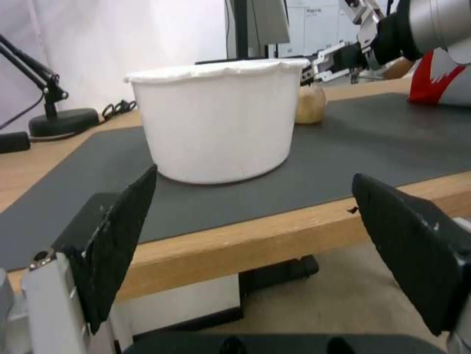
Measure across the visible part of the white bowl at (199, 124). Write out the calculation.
Physical size ≈ 17.9 cm
Opposite edges: (144, 129), (294, 116)
Apparent size = √((294 − 144)² + (129 − 116)²) = 151 px
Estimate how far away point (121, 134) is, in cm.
48.6
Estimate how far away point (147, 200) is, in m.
0.12
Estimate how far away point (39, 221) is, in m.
0.23
